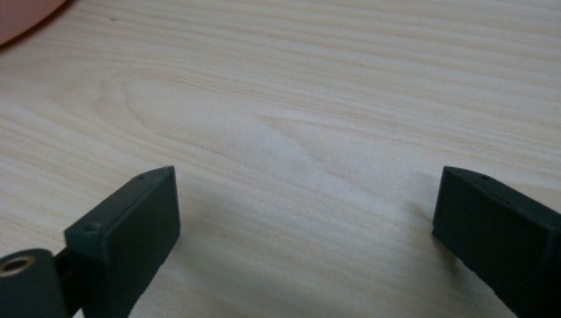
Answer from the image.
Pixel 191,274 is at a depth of 9.6 centimeters.
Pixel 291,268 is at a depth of 9.5 centimeters.
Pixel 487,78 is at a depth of 13.1 centimeters.
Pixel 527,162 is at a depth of 11.0 centimeters.
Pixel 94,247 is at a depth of 5.4 centimeters.
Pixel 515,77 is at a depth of 13.0 centimeters.
